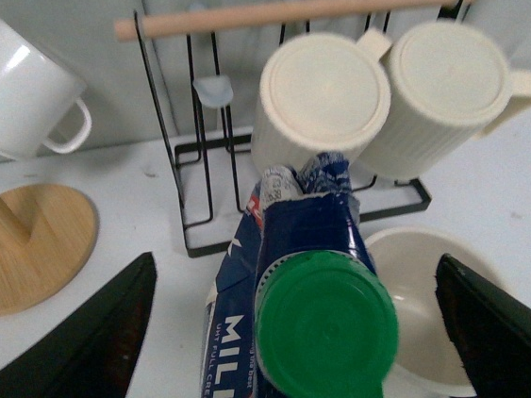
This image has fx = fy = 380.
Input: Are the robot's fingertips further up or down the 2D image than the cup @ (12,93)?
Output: down
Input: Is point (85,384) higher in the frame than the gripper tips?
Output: no
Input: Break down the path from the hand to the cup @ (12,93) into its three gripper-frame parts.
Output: 15.5 cm left, 0.0 cm up, 14.4 cm forward
